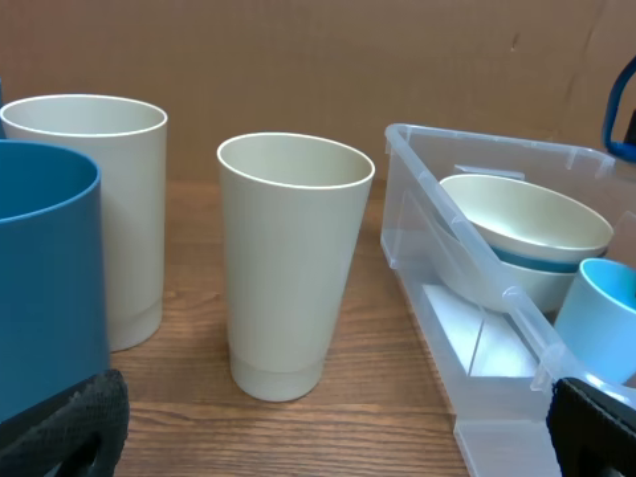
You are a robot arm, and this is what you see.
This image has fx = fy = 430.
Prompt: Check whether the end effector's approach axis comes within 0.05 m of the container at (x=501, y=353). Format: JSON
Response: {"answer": false}

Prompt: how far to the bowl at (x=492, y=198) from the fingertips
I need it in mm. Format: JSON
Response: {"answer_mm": 440}

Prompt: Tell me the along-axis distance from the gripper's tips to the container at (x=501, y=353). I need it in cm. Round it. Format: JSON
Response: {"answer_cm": 13}

